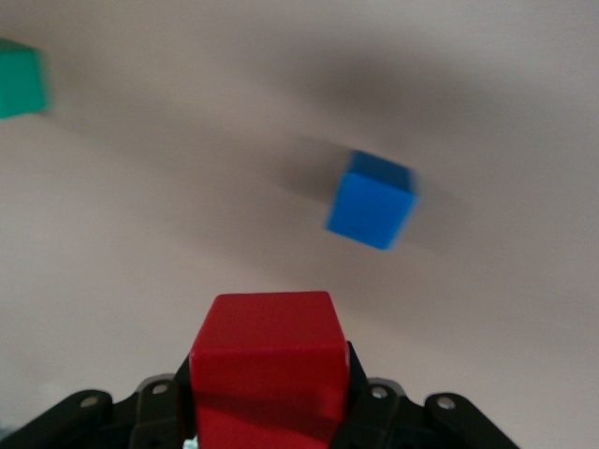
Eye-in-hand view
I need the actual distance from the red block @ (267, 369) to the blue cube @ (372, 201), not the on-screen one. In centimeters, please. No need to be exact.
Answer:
I'd say 15 centimeters.
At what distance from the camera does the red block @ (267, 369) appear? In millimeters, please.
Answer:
Somewhere near 119 millimeters.
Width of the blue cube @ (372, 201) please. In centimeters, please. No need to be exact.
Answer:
5 centimeters, roughly.
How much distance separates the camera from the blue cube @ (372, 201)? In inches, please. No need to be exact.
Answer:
The camera is 10 inches from the blue cube @ (372, 201).
